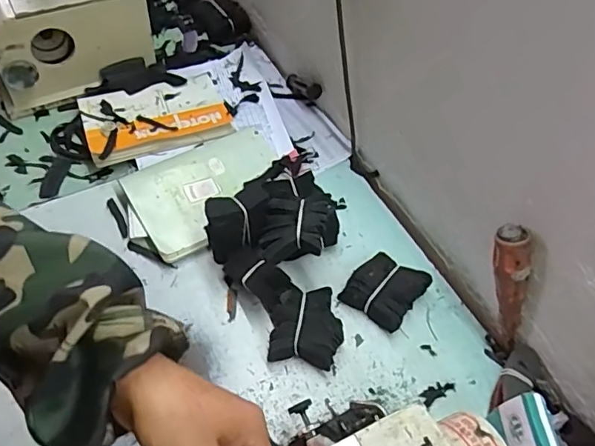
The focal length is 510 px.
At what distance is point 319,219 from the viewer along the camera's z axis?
58.4 centimetres

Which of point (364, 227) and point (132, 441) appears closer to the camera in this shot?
point (132, 441)

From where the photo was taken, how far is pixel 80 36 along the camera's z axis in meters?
0.727

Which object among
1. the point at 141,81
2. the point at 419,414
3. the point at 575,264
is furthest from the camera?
the point at 141,81

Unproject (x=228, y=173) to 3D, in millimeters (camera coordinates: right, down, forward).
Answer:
(-92, -66, 679)

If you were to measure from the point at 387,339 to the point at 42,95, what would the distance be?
24.18 inches

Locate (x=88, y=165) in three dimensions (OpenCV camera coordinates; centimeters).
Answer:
(-29.1, -8.0, 69.7)

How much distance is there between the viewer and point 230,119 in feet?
2.441

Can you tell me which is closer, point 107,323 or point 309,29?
point 107,323

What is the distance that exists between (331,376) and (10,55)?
0.612m

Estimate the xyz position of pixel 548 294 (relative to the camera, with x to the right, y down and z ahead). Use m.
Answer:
(0.244, 0.070, 0.515)

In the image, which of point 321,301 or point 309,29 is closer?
point 321,301

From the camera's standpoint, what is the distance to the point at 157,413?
0.943 ft

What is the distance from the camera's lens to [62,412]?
283 mm

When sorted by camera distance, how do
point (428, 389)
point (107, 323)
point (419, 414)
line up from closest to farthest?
point (107, 323) < point (419, 414) < point (428, 389)

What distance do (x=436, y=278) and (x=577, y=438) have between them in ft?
0.690

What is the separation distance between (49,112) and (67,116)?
0.106ft

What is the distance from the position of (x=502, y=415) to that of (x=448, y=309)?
0.156 m

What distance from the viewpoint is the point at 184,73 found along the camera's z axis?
2.674 ft

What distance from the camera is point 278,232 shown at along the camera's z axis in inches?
23.04

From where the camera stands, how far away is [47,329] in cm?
29.3

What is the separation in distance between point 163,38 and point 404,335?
25.89 inches

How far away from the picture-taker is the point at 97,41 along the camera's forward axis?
0.743 metres
